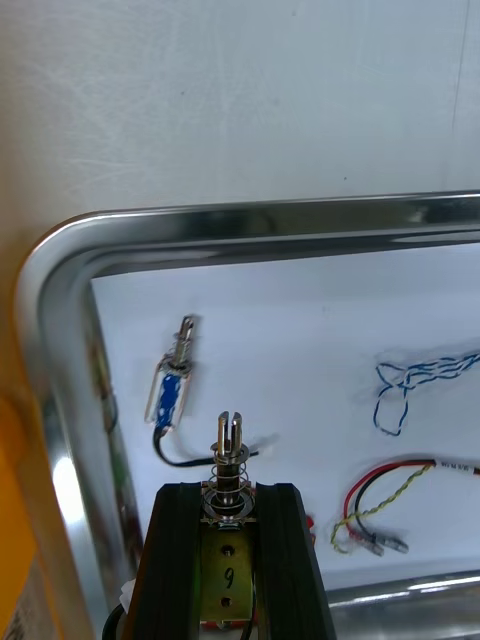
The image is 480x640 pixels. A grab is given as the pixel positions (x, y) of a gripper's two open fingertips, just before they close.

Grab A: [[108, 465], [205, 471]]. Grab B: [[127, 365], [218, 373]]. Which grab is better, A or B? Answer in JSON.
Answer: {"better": "B", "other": "misses"}

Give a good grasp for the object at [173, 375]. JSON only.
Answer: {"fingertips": [[115, 388], [219, 400]]}

